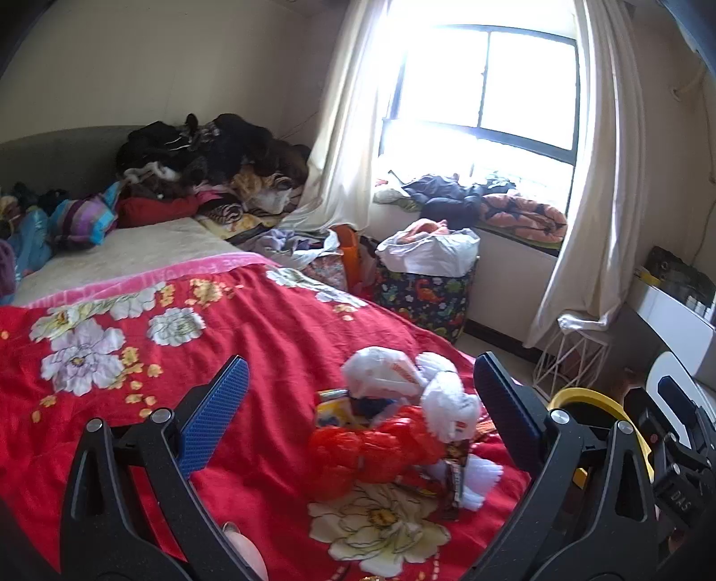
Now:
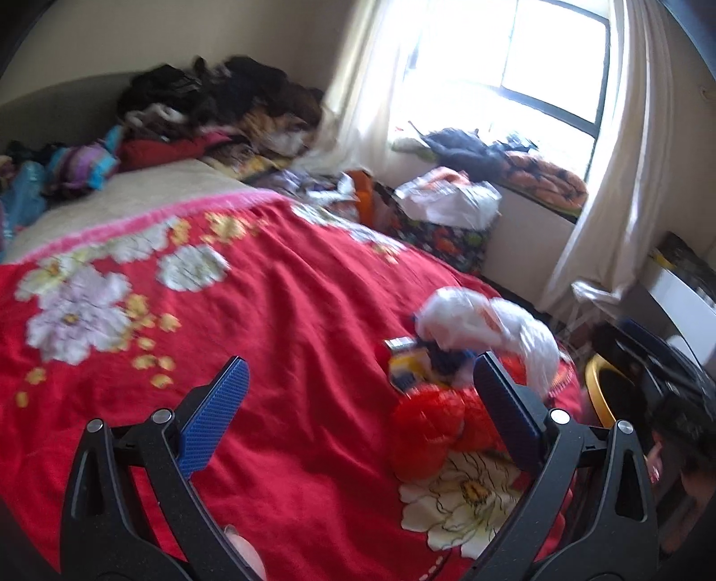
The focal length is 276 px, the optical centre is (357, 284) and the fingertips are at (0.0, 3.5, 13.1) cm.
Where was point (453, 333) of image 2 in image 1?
[365, 384]
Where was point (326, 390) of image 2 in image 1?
[264, 428]
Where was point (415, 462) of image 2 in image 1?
[320, 485]
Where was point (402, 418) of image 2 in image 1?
[311, 450]
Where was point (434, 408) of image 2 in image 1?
[332, 444]
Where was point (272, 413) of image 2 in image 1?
[223, 441]
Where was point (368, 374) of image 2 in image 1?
[299, 417]
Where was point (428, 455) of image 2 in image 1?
[330, 480]
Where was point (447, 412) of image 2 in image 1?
[343, 448]
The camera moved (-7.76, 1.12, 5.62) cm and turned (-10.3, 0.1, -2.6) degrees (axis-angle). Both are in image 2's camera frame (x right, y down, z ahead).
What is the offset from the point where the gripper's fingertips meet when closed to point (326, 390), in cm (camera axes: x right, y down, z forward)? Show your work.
Same point in image 1: (264, 428)
Lens distortion: too large to triangulate
Depth ≈ 21.3 cm
Right of the camera ≈ -2.5 cm
Down from the camera ≈ 8.7 cm
Offset = (right, down, depth) - fingertips = (-2.5, 8.7, 21.3) - (0.0, 3.5, 13.1) = (-2.5, 5.2, 8.2) cm
Would closing now pinch that exact spot? no
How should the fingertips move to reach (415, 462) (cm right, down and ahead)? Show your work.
Same point in image 1: (320, 485)
Lens distortion: too large to triangulate
Depth ≈ 15.3 cm
Right of the camera ≈ 3.8 cm
Down from the camera ≈ 11.9 cm
Offset = (right, down, depth) - fingertips = (3.8, 11.9, 15.3) - (0.0, 3.5, 13.1) = (3.8, 8.4, 2.2) cm
Would closing now pinch that exact spot? no
